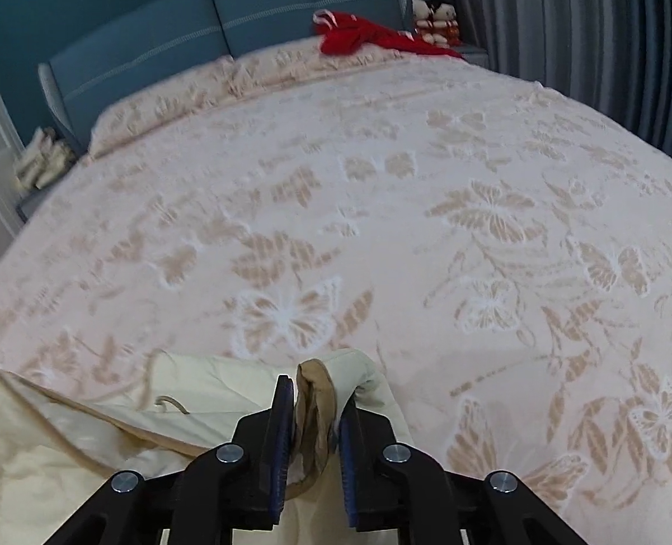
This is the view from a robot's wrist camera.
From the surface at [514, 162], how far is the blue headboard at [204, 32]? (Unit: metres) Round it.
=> 1.56 m
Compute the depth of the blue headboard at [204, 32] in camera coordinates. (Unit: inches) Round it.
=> 51 in
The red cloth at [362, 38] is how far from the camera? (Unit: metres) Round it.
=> 1.20 m
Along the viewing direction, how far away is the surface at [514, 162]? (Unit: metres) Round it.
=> 0.48 m
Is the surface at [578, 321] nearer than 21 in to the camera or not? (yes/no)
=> Yes
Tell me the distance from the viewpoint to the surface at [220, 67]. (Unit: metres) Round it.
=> 1.22 m
